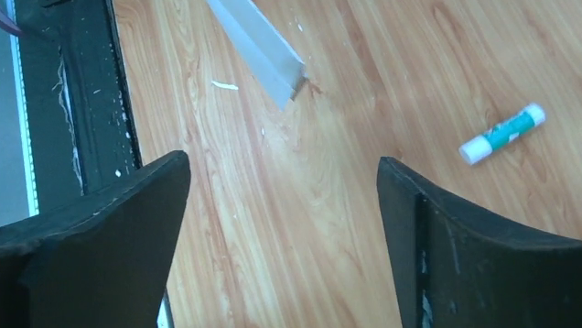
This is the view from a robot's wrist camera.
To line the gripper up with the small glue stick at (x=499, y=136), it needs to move 0.192 metres right.
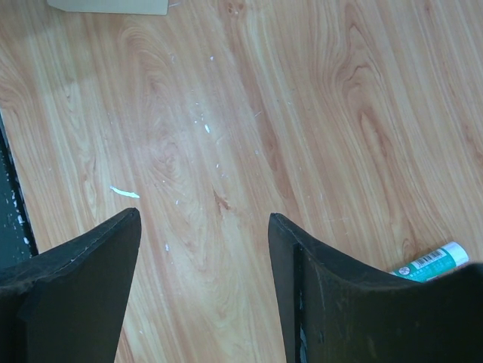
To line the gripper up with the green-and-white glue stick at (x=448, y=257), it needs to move 0.208 metres right.
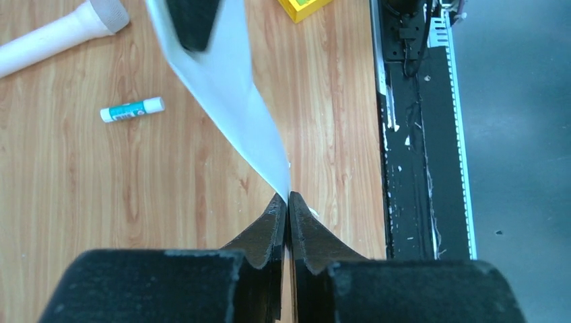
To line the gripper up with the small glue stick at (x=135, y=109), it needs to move 0.213 metres left.
